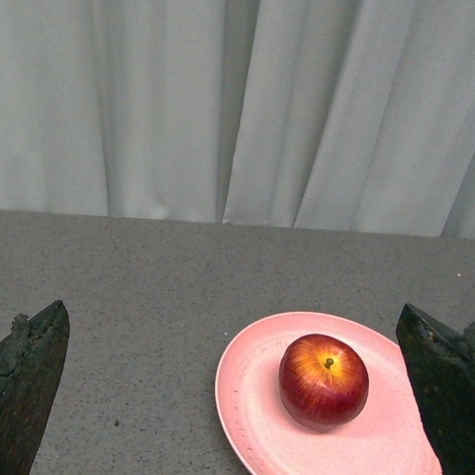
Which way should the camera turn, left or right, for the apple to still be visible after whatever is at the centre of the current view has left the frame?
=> right
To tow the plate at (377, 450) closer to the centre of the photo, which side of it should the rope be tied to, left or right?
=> left
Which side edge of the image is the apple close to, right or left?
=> right
